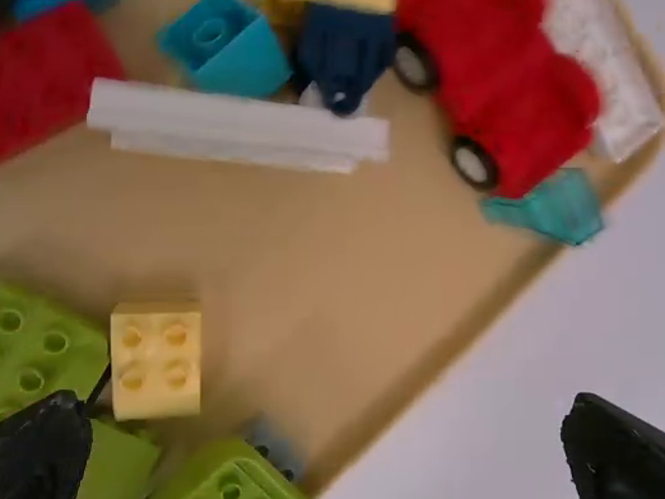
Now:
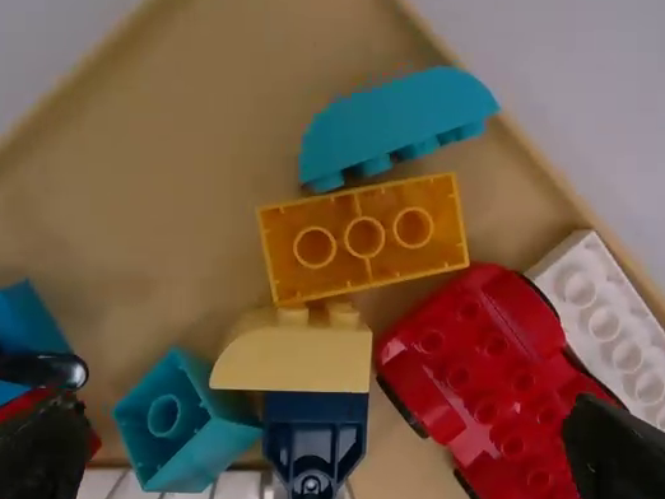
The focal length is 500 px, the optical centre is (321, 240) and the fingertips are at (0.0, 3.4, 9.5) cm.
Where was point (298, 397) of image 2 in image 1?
[335, 14]
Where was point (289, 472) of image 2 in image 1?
[325, 72]
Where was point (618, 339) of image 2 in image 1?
[583, 37]
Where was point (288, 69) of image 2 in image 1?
out of view
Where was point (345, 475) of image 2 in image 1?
[371, 81]
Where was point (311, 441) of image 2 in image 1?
[343, 50]
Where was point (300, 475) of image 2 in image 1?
[333, 76]
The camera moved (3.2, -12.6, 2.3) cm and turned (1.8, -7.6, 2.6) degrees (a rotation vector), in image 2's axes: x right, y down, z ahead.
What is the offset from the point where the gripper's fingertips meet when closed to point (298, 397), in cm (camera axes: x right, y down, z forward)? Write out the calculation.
In image 1: (335, 14)
Lens distortion: small
Without the rotation = (335, 14) rotated by (-1.8, 7.6, -2.6) degrees = (391, 28)
Shift in y = 28 − 397 = -369 px
Pixels from centre = 28 − 240 = -212 px
Depth = (focal length × move down − pixels from centre × move ahead) / shift = (500 × (-12.6) − (-212) × 2.3) / (-369) = (-6300 − (-487.6)) / (-369) = -5812.4 / (-369) = 15.8 cm
Right of the camera = (x − centre x) × depth / focal length = (298 − 321) × 15.8 / 500 = -0.7 cm
Down from the camera = (y − centre y) × depth / focal length = (397 − 240) × 15.8 / 500 = 5.0 cm
From the fingertips = (right, down, depth) − fingertips = (-0.7, 5.0, 15.8) − (0.0, 3.4, 9.5) = (-0.7, 1.6, 6.3) cm
If I closed now, would that point be between the fingertips? no
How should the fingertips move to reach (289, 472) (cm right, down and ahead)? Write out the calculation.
In image 1: (325, 72)
Lens distortion: small
Without the rotation = (325, 72) rotated by (-1.8, 7.6, -2.6) degrees = (384, 86)
Shift in y = 86 − 472 = -386 px
Pixels from centre = 86 − 240 = -154 px
Depth = (focal length × move down − pixels from centre × move ahead) / shift = (500 × (-12.6) − (-154) × 2.3) / (-386) = (-6300 − (-354.2)) / (-386) = -5945.8 / (-386) = 15.4 cm
Right of the camera = (x − centre x) × depth / focal length = (289 − 321) × 15.4 / 500 = -1.0 cm
Down from the camera = (y − centre y) × depth / focal length = (472 − 240) × 15.4 / 500 = 7.1 cm
From the fingertips = (right, down, depth) − fingertips = (-1.0, 7.1, 15.4) − (0.0, 3.4, 9.5) = (-1.0, 3.7, 5.9) cm
If I closed now, would that point be between the fingertips? no
